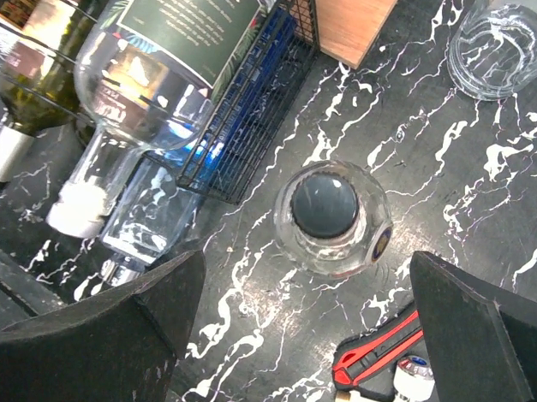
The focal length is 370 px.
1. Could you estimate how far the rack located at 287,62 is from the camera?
Approximately 0.416 m.
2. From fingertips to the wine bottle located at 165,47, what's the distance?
Approximately 0.164 m.
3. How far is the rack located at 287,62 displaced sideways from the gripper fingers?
Left 0.021 m.
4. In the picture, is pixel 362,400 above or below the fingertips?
Below.
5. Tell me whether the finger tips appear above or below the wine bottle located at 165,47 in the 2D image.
Below.
